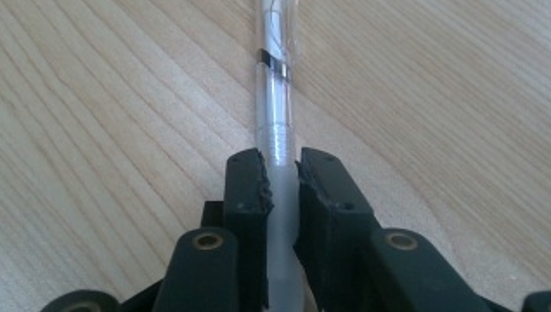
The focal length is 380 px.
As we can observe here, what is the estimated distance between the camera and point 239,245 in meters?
0.07

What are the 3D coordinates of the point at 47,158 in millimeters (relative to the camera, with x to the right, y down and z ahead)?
(-74, 1, 116)

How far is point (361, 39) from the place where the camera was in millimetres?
139

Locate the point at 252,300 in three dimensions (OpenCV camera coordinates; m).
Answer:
(-0.005, 0.029, 0.074)

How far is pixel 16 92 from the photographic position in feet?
0.41

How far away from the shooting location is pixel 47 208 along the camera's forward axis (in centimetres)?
10.9

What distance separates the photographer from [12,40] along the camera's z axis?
134 mm

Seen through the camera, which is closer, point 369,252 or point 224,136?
point 369,252

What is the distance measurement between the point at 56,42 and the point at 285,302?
123 mm

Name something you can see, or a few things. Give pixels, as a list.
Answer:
- clear plastic pen [276, 82]

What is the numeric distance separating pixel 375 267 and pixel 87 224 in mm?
85

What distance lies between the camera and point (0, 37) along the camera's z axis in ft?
0.44

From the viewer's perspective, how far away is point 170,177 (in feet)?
0.38

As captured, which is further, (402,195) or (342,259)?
(402,195)

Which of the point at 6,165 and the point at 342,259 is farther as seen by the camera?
the point at 6,165

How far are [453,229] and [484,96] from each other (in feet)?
0.16

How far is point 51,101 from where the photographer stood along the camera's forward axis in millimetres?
124
